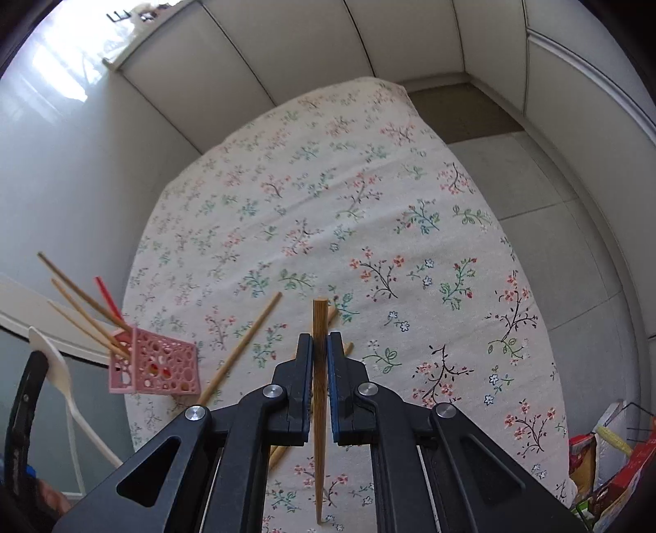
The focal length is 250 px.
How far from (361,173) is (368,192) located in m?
0.036

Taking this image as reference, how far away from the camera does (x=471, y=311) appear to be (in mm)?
195

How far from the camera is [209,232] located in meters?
0.384

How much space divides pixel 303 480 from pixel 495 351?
22.0 cm

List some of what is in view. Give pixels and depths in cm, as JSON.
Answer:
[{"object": "chopstick", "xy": [319, 414], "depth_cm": 13.0}, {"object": "table", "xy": [410, 230], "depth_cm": 24.6}, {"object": "pink basket", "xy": [164, 365], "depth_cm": 23.8}]

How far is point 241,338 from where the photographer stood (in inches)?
10.69

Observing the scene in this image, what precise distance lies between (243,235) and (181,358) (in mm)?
191

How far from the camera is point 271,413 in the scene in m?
0.073

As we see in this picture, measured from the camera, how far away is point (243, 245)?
33.9cm

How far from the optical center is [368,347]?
0.222 metres

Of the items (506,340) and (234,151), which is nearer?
(506,340)

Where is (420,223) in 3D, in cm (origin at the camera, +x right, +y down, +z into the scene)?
(10.4, -5.5, 24.4)

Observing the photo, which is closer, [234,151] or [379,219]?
[379,219]

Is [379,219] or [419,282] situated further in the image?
[379,219]

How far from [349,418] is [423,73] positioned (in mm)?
1136

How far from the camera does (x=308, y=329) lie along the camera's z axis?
251 mm

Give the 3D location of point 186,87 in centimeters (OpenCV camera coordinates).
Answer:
(-50.4, -71.7, 64.6)

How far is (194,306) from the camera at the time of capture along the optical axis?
0.328 metres
